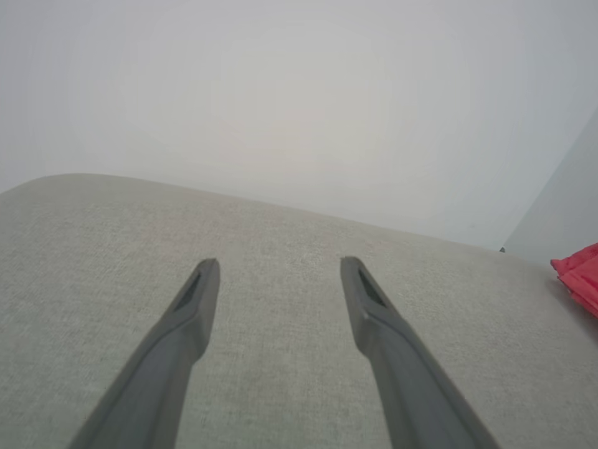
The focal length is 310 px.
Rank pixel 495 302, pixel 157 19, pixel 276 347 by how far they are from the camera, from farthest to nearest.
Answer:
pixel 157 19 → pixel 495 302 → pixel 276 347

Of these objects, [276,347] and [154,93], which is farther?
[154,93]

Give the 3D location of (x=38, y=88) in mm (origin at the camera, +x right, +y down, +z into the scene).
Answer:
(-457, -239, 489)

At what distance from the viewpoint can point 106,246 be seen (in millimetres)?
267

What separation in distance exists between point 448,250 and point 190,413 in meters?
0.319

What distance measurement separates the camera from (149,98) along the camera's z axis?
51.6 centimetres

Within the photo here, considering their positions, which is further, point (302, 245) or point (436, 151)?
point (436, 151)

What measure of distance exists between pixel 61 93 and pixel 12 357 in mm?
518

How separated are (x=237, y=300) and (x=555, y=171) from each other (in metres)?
0.699

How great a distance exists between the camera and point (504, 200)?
0.652 meters

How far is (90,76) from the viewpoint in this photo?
491 millimetres

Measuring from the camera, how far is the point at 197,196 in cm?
37.3

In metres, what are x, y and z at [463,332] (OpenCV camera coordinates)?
(0.136, 0.089, 0.258)

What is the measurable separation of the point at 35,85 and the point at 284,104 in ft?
1.444

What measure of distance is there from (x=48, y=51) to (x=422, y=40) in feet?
2.018

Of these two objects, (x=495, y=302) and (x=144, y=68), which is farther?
(x=144, y=68)

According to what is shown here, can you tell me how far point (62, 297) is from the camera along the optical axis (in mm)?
211

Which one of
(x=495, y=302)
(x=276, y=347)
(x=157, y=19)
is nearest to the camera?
(x=276, y=347)

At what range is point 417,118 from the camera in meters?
0.553

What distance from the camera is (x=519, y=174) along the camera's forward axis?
0.619m

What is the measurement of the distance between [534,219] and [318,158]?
0.483 m

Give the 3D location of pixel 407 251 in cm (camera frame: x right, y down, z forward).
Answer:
(12.1, 3.0, 34.6)

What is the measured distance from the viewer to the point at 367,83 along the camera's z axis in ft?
1.694
